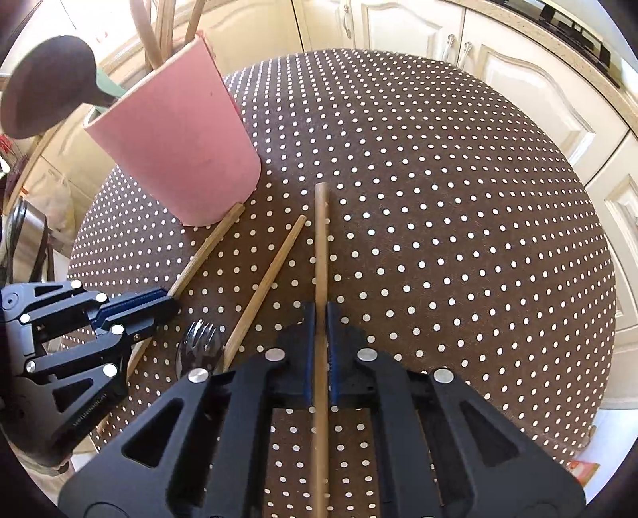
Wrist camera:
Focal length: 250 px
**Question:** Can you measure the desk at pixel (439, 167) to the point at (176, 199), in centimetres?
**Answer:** about 17.3 centimetres

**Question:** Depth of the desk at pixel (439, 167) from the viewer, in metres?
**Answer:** about 0.151 metres

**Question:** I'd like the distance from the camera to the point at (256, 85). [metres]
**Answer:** about 0.223 metres

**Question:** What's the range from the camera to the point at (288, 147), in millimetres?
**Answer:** about 175 millimetres

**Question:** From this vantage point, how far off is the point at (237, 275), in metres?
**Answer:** about 0.142 metres

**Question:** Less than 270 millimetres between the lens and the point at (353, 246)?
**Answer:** yes

